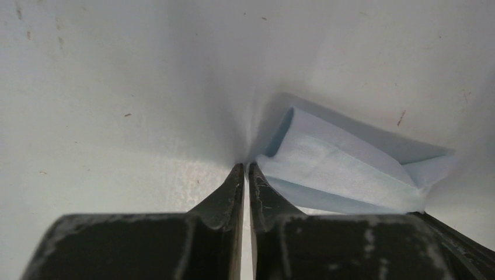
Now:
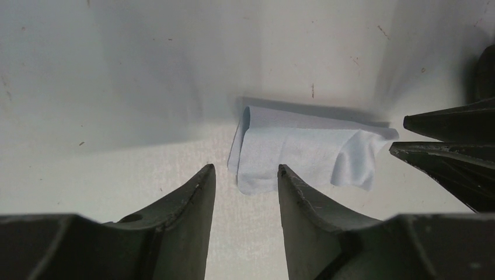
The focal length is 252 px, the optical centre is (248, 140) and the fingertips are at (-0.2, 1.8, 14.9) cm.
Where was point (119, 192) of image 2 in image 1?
[153, 173]
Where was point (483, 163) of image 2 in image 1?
out of view
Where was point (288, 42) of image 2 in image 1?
[399, 55]
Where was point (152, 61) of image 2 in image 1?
[233, 39]
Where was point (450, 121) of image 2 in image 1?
out of view
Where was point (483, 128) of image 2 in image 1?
out of view
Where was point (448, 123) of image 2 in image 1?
out of view
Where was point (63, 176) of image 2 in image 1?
[100, 144]
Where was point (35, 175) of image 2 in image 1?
[71, 137]
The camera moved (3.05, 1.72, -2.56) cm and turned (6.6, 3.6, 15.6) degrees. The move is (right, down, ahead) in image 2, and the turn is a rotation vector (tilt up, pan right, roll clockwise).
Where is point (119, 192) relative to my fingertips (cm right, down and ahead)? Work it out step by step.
Match in image 1: (153, 173)
Lens distortion: small
Without the rotation = (153, 173) rotated by (-6.6, -3.6, -15.6) degrees = (149, 232)
Disparity in y = 232 - 192 = 40 px
Pixels from centre = 232 - 140 = 92 px
Depth = (focal length * move down - pixels from centre * move ahead) / disparity = (252 * 1.72 - 92 * (-2.56)) / 40 = (433.44 - (-235.52)) / 40 = 668.96 / 40 = 16.7 cm
Right of the camera ≈ -8.7 cm
Down from the camera ≈ 3.4 cm
Offset = (right, down, depth) - fingertips = (-8.7, 3.4, 16.7) - (-0.2, 1.8, 14.9) = (-8.5, 1.6, 1.8) cm
Between the fingers? no
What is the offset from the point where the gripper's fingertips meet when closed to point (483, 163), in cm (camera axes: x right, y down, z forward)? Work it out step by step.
Match in image 1: out of view, so can't triangulate
Depth ≈ 14.0 cm
Right of the camera ≈ 13.2 cm
Down from the camera ≈ 1.2 cm
Offset = (right, down, depth) - fingertips = (13.2, 1.2, 14.0) - (-0.2, 1.8, 14.9) = (13.4, -0.6, -0.9) cm
Between the fingers? no
